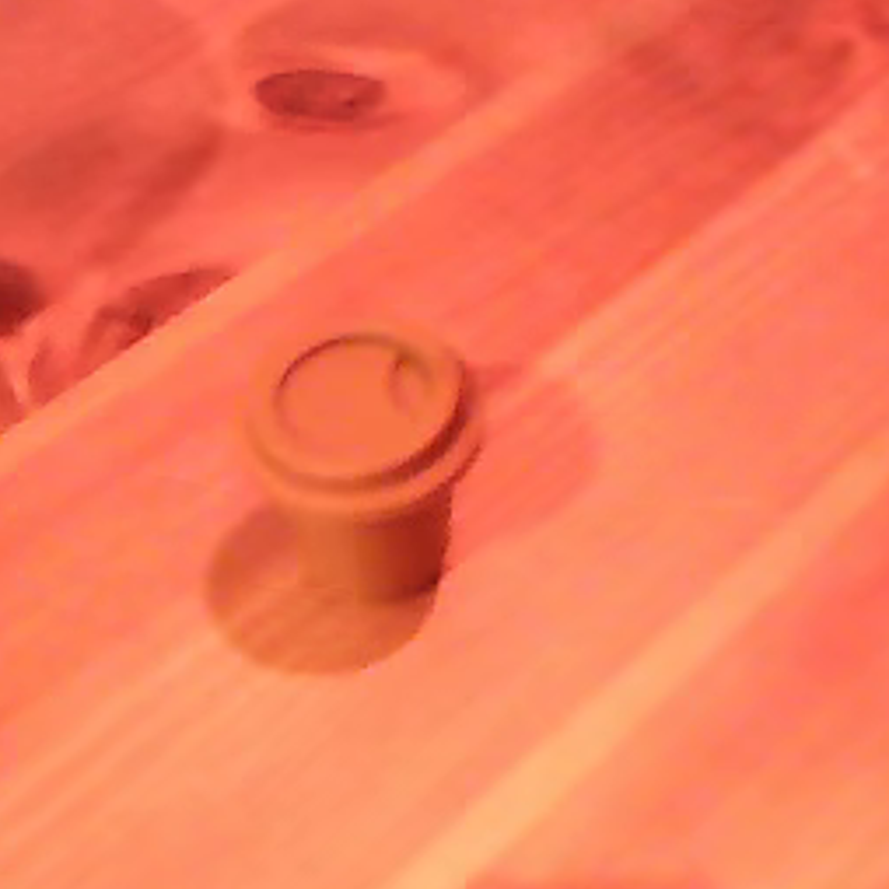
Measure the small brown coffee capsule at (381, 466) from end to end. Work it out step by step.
True span: about 3.5 cm
Endpoints: (329, 341), (430, 584)
Apparent span = sqrt((430 - 329)^2 + (584 - 341)^2) = 263 px
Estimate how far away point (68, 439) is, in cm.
23.1
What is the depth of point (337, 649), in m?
0.210
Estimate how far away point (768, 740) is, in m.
0.201
